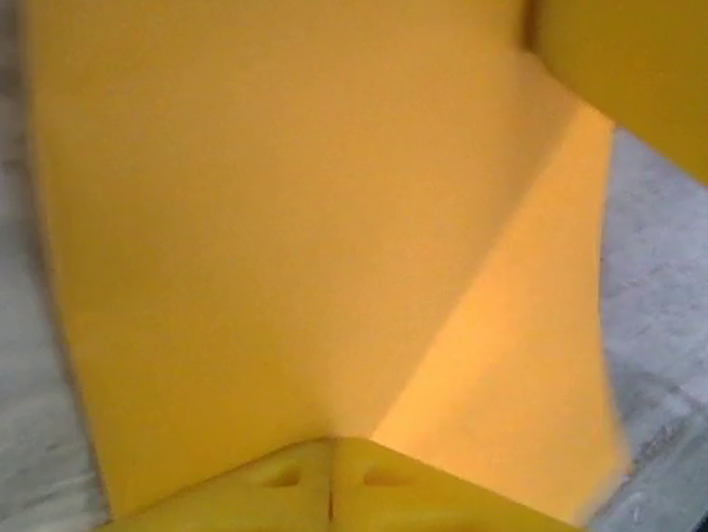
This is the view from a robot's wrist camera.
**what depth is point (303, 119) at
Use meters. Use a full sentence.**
From the viewpoint of this photo, point (303, 119) is 0.071 meters away.

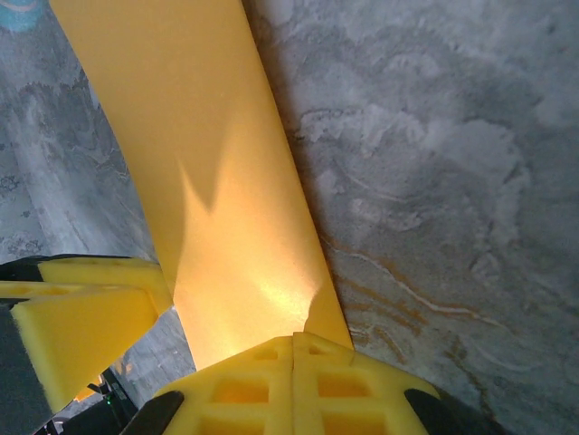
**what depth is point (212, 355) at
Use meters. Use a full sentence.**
From the viewpoint of this photo, point (212, 355) is 0.142 meters away.

